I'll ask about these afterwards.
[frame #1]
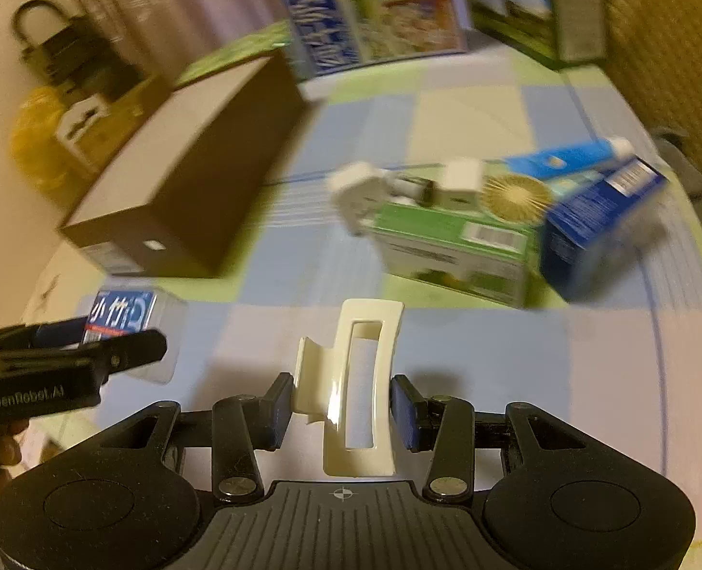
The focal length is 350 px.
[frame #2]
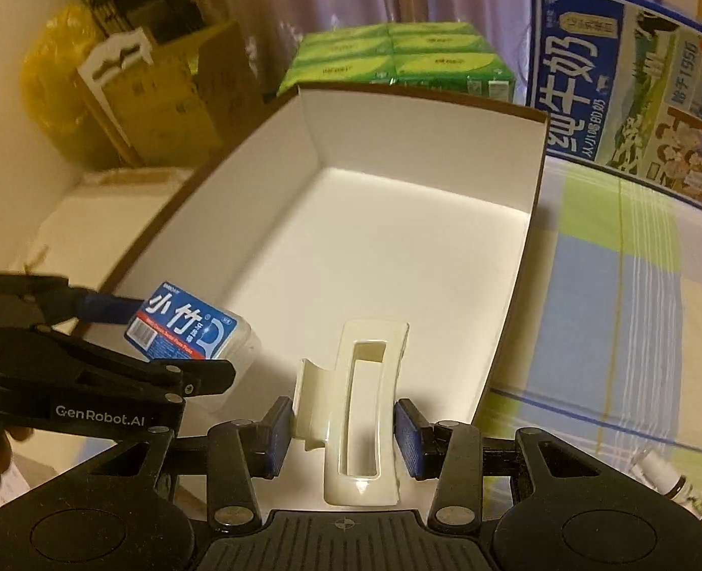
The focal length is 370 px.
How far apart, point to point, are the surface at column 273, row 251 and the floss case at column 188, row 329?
17.8 cm
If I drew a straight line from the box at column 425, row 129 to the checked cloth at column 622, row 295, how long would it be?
23.6 cm
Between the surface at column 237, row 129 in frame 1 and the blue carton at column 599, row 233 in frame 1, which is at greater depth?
The surface at column 237, row 129 in frame 1
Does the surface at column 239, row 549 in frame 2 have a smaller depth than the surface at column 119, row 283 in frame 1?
Yes
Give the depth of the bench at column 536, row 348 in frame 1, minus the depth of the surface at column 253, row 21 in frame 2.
-106.8 cm
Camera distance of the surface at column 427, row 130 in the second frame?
32.6 cm
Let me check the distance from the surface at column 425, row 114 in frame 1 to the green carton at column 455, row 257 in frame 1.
27.4 cm
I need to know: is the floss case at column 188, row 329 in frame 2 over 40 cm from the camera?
No
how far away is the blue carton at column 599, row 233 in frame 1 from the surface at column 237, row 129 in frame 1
37.9 cm
